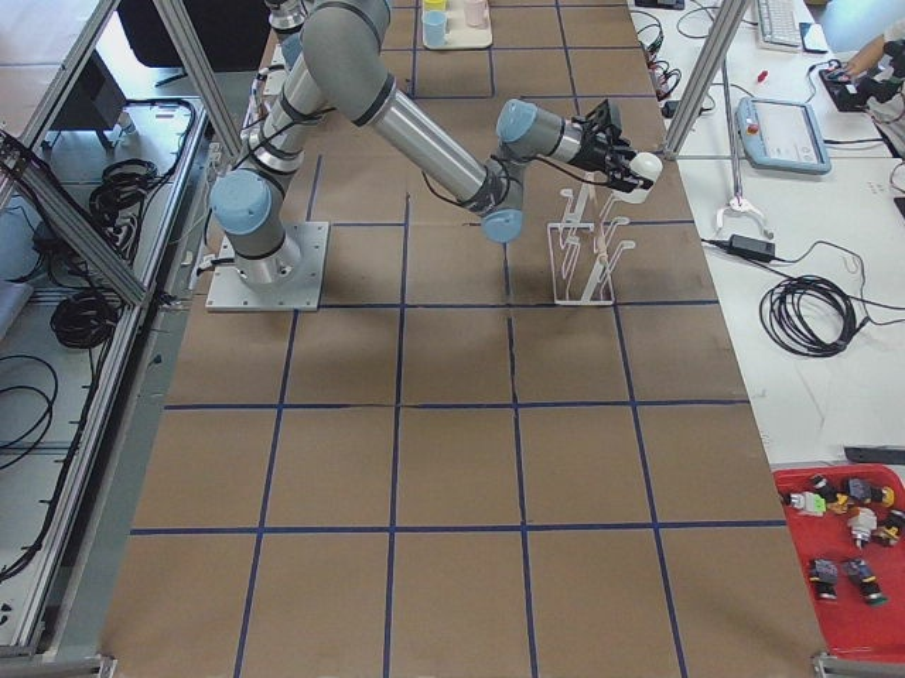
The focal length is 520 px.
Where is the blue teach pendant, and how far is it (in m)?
(769, 133), 1.517 m
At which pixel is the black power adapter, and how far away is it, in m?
(750, 246), 1.329 m
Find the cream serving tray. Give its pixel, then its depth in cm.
(461, 34), 168.5 cm
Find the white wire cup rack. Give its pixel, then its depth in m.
(581, 276), 1.207 m
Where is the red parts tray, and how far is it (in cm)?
(847, 520), 100.1 cm
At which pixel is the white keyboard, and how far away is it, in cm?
(779, 28), 176.6 cm
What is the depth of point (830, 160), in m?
1.476
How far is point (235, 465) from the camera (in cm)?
100.4
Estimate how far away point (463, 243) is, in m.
1.264
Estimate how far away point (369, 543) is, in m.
0.932
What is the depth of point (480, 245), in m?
1.265
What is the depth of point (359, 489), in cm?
97.9
